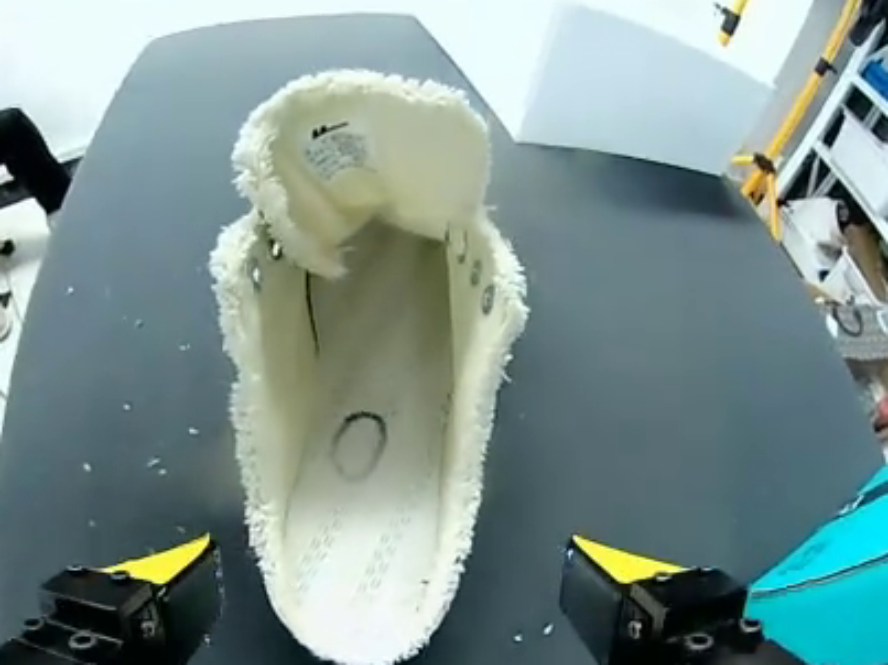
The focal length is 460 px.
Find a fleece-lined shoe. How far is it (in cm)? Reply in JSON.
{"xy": [364, 368], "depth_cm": 21.9}
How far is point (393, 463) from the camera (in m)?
0.198
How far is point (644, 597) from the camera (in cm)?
7.0
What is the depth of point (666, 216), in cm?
34.1
